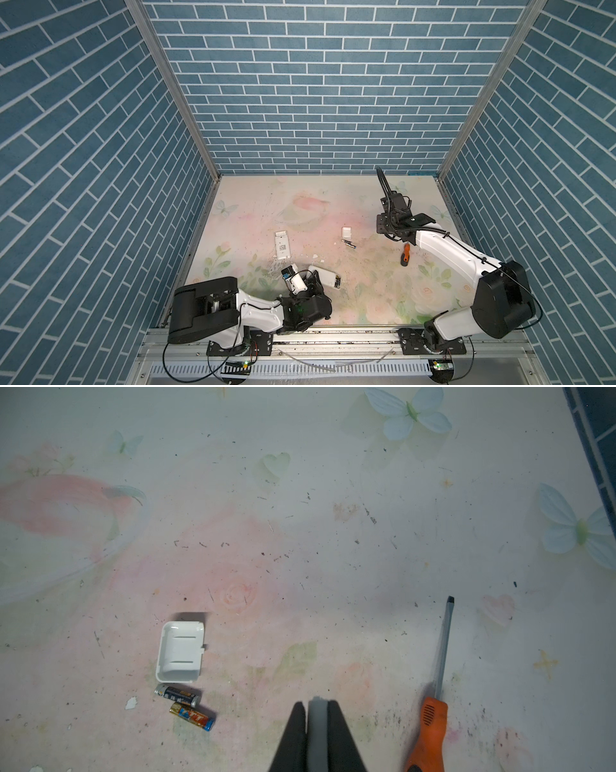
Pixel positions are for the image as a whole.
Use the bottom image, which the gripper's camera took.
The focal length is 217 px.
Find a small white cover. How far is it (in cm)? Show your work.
Location: (180, 652)
Endpoints: (159, 648), (201, 655)
Apparent size = √((201 − 159)² + (655 − 648)²) = 43 px
True size ≈ 4.1 cm
Distance = focal length × true size ÷ apparent size = 217 × 4.1 ÷ 43 = 20.7 cm
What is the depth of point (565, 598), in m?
0.238
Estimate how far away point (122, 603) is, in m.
0.235
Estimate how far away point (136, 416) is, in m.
0.285
